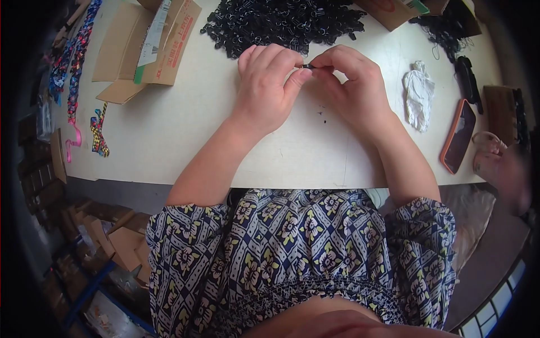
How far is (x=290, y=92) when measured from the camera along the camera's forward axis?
0.597ft

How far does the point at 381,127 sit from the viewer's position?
0.554ft

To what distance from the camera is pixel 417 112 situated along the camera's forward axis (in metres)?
0.21

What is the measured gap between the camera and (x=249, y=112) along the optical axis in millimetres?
190

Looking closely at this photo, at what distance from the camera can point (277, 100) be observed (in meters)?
0.18

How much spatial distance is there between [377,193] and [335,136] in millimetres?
297

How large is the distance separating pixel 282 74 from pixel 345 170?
0.608 ft

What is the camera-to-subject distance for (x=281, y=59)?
0.500 feet

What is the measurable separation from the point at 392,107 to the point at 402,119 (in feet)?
0.10

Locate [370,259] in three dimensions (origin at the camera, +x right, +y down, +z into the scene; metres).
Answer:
(0.123, 0.119, 0.184)

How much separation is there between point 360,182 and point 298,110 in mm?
161

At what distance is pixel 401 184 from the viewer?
205mm

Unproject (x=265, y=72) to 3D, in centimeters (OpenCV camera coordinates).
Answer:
(-1.2, -10.4, 16.2)

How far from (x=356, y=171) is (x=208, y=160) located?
0.23 meters

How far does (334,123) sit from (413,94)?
15.7 centimetres

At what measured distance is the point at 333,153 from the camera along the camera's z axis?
269 mm

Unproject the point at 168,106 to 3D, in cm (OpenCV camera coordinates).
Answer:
(-20.7, -12.2, 26.6)

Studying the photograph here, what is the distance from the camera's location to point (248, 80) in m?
0.18
